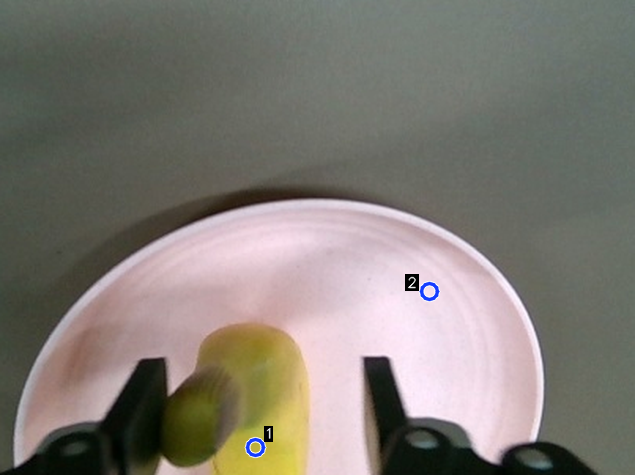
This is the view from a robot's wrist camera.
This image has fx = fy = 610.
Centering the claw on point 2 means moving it 5.8 cm to the right and 0.6 cm up.
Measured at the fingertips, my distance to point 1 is 2.0 cm.
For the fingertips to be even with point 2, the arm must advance 6.4 cm.
